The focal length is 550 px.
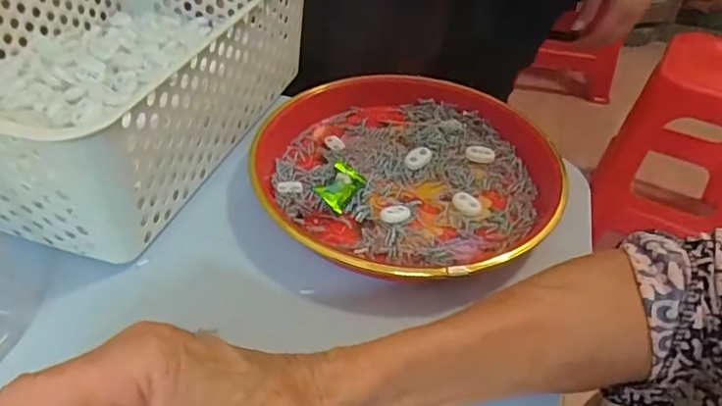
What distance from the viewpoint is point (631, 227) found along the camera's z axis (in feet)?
4.528

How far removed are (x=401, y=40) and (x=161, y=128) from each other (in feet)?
2.971

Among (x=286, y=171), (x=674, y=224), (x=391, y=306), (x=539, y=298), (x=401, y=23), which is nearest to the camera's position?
(x=539, y=298)

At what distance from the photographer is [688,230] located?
1.367 meters

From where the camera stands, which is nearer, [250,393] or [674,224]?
[250,393]

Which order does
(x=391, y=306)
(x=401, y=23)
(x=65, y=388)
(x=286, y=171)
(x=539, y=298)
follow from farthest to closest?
(x=401, y=23) > (x=286, y=171) > (x=391, y=306) > (x=539, y=298) > (x=65, y=388)

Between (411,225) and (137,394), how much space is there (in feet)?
0.715

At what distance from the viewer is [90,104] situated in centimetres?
37.8

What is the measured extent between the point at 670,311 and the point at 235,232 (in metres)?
0.262

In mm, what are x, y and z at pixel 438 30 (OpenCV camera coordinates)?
(159, -352, 1133)

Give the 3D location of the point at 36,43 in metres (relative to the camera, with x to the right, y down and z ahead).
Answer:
(-0.261, -0.128, 0.447)

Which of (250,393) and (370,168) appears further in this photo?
(370,168)

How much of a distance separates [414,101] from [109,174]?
0.903 feet

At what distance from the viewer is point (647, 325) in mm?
273

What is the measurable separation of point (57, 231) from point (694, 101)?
1.201 metres

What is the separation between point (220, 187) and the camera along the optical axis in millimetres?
411

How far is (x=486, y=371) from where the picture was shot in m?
0.261

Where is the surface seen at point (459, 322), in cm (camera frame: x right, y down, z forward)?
(4.6, 5.6, 26.1)

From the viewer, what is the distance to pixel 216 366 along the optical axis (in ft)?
0.689

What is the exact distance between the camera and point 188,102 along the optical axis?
0.349m

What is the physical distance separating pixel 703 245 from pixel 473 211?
0.143 m

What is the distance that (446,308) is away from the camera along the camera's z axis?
1.110ft

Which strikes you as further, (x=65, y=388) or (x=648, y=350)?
(x=648, y=350)
